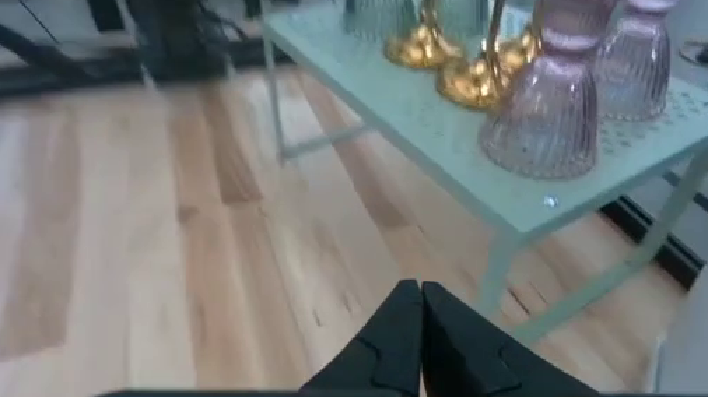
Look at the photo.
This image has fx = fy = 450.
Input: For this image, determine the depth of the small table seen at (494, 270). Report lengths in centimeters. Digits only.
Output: 23.3
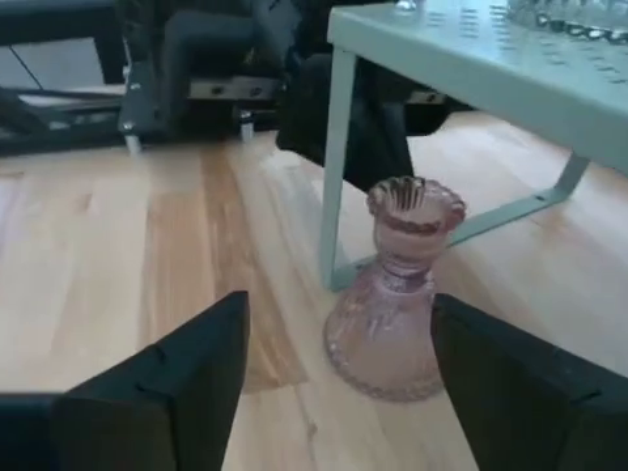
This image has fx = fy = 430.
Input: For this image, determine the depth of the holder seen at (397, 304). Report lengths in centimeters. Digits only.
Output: 18.8
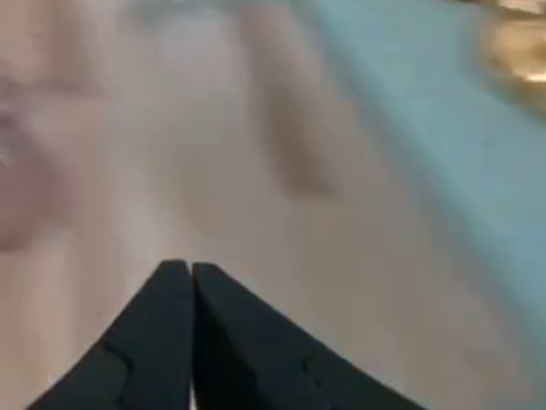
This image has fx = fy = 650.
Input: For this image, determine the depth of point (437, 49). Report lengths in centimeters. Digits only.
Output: 24.1
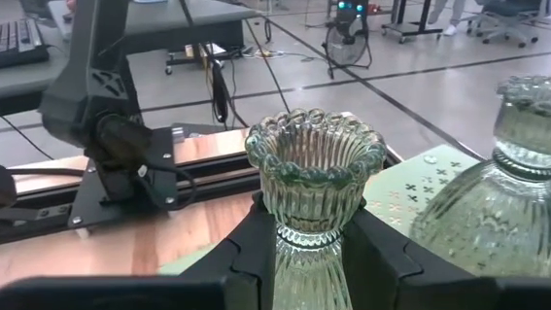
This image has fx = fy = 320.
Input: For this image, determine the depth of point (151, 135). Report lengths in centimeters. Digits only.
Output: 39.0
